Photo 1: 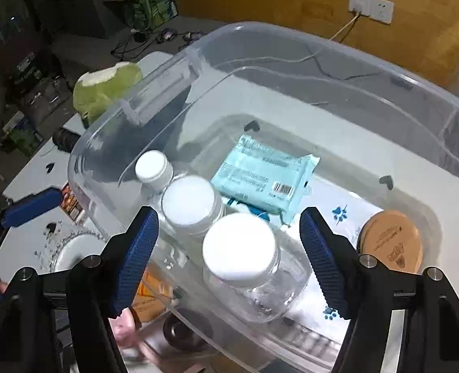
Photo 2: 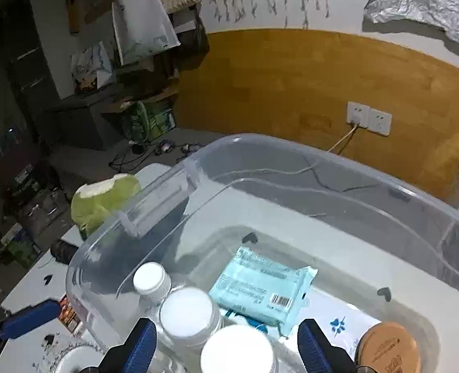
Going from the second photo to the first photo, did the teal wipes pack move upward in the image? Yes
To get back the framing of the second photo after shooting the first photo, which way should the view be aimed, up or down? Up
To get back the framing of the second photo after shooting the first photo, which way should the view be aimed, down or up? Up
